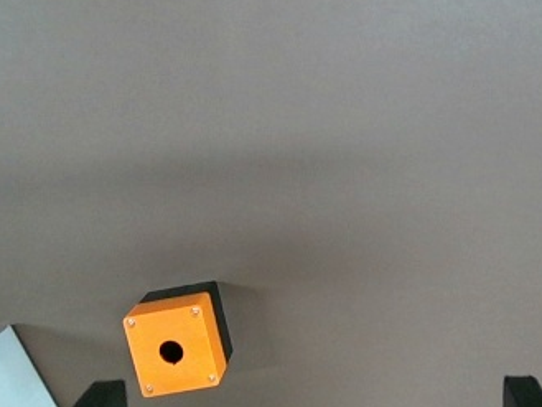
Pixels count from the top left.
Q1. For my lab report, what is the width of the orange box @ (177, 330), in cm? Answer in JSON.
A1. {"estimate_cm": 8.9}

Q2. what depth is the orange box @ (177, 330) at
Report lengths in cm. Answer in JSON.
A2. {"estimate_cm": 56.0}

